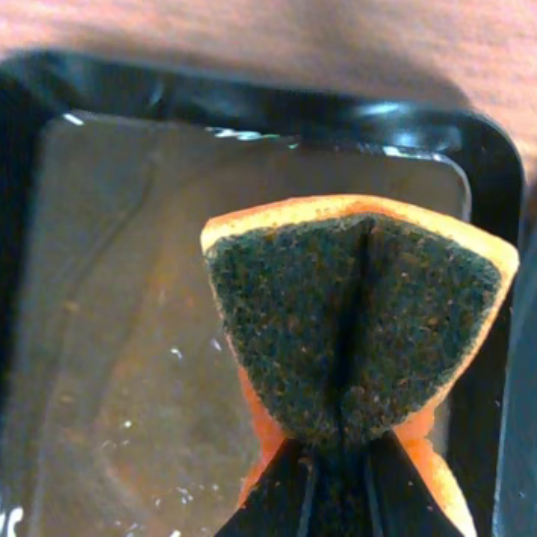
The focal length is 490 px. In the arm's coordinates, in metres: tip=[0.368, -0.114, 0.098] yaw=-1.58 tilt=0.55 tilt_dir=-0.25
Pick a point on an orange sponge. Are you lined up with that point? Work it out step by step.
Orange sponge: pixel (359, 319)
Where the gripper would land: (335, 439)
Error right in the image ≈ 0.002 m
Error up in the image ≈ 0.024 m
Image right, in the arm's axes = (cos(yaw), sin(yaw)) = (cos(-1.58), sin(-1.58)) = (-0.009, -1.000)
Image up, in the arm's axes = (-sin(yaw), cos(yaw)) = (1.000, -0.009)
Move = error right * image right + error up * image up = 0.002 * (-0.009, -1.000) + 0.024 * (1.000, -0.009) = (0.024, -0.002) m
Goal = tip + move = (0.368, -0.114) + (0.024, -0.002) = (0.392, -0.116) m
Length of the move = sqrt(0.024^2 + (-0.002)^2) = 0.024 m
Lined up (within 0.02 m)? 0.024 >= 0.02, so no
